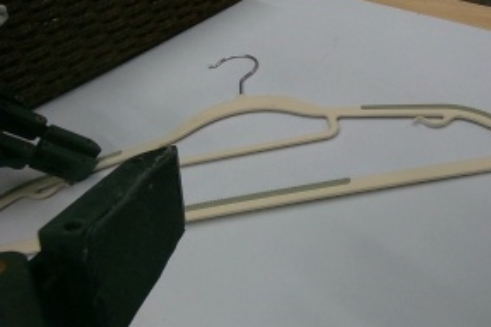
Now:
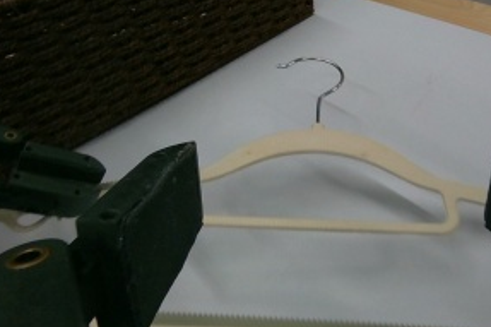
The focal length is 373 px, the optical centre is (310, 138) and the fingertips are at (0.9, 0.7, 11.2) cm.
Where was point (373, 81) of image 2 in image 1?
[292, 43]
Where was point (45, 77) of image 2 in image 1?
[11, 40]
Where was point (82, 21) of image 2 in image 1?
out of view
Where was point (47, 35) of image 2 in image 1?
[12, 2]
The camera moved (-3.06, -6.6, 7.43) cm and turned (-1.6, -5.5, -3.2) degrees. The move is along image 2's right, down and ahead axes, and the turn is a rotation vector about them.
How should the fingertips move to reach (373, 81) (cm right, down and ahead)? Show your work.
In image 1: (292, 43)
Lens distortion: small
With the camera's turn undone = (292, 43) rotated by (1.6, 5.5, 3.2) degrees = (333, 32)
Disparity in y = 32 - 81 = -49 px
Pixels from centre = 32 - 138 = -106 px
Depth = (focal length · move down - pixels from centre · move ahead) / disparity = (373 · (-6.6) - (-106) · 7.43) / (-49) = (-2461.8 - (-787.58)) / (-49) = -1674.22 / (-49) = 34.2 cm
Right of the camera = (x - centre x) · depth / focal length = (373 - 310) · 34.2 / 373 = 5.8 cm
Down from the camera = (y - centre y) · depth / focal length = (81 - 138) · 34.2 / 373 = -5.2 cm
From the fingertips = (right, down, depth) - fingertips = (5.8, -5.2, 34.2) - (0.9, 0.7, 11.2) = (4.9, -5.9, 23.0) cm
Between the fingers? no
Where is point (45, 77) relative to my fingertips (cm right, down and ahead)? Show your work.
In image 1: (11, 40)
Lens distortion: small
With the camera's turn undone = (11, 40) rotated by (1.6, 5.5, 3.2) degrees = (69, 21)
Disparity in y = 21 - 77 = -56 px
Pixels from centre = 21 - 138 = -117 px
Depth = (focal length · move down - pixels from centre · move ahead) / disparity = (373 · (-6.6) - (-117) · 7.43) / (-56) = (-2461.8 - (-869.31)) / (-56) = -1592.49 / (-56) = 28.4 cm
Right of the camera ≈ -20.4 cm
Down from the camera ≈ -4.6 cm
From the fingertips = (right, down, depth) - fingertips = (-20.4, -4.6, 28.4) - (0.9, 0.7, 11.2) = (-21.3, -5.3, 17.2) cm
Between the fingers? no
